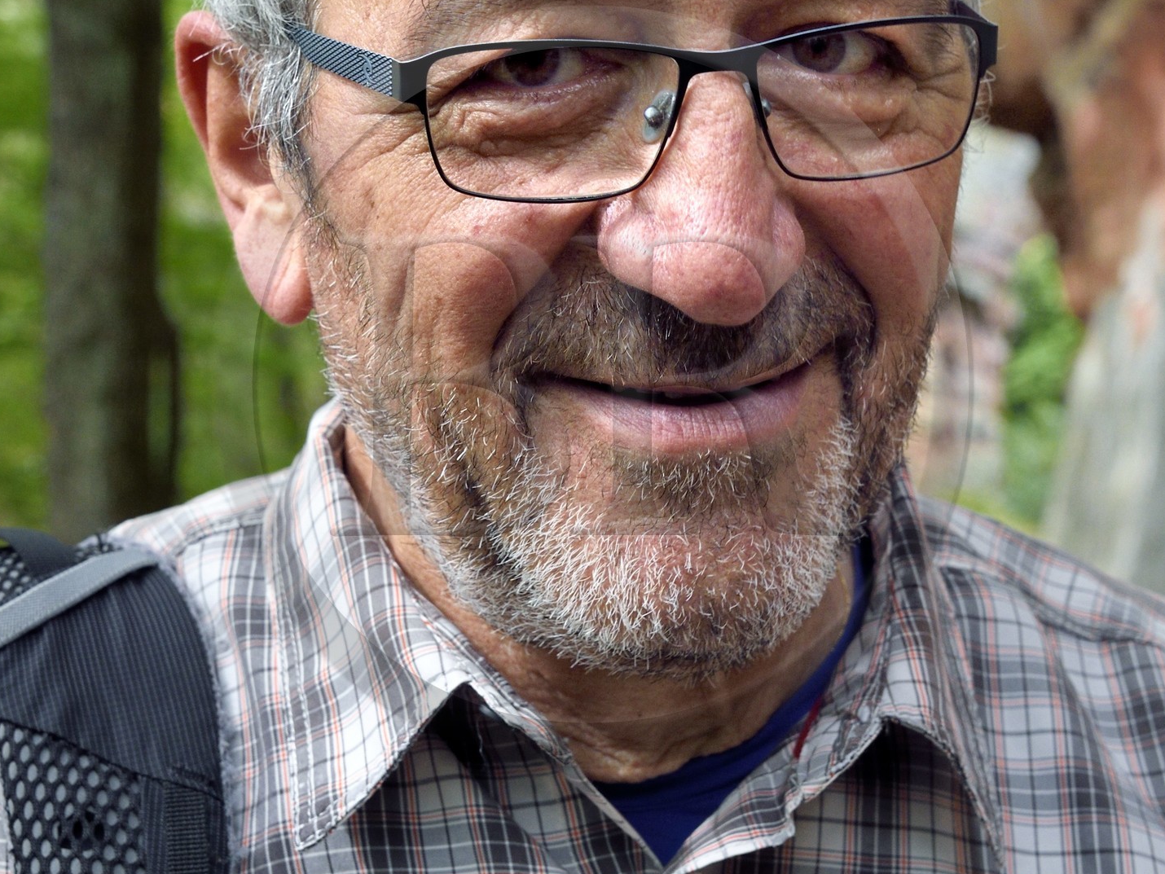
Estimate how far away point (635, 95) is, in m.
0.61
